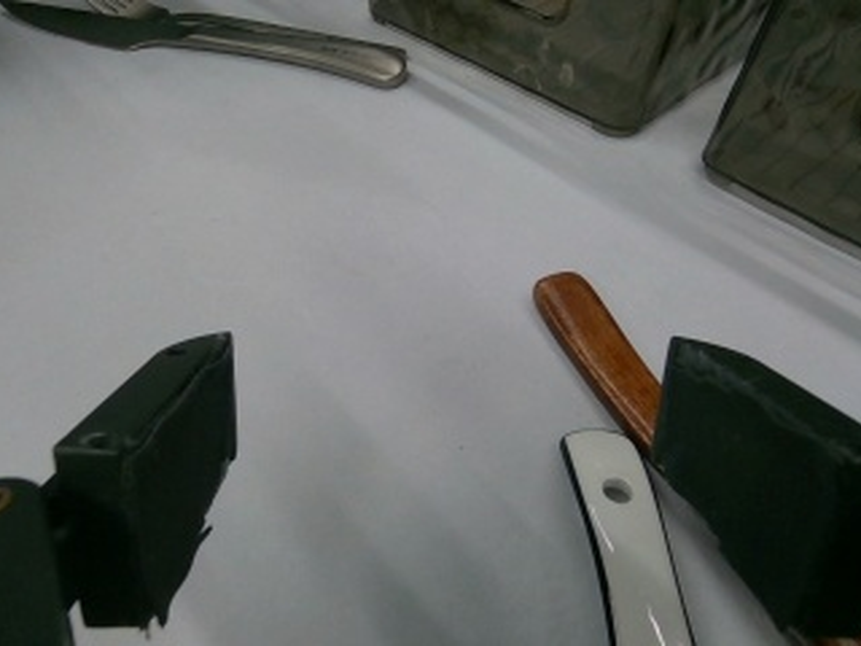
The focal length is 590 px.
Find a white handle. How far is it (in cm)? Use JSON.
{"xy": [628, 539], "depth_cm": 11.4}
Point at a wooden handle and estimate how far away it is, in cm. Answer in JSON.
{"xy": [601, 353], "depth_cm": 15.0}
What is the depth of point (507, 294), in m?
0.17
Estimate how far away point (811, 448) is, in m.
0.07
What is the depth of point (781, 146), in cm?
17.3
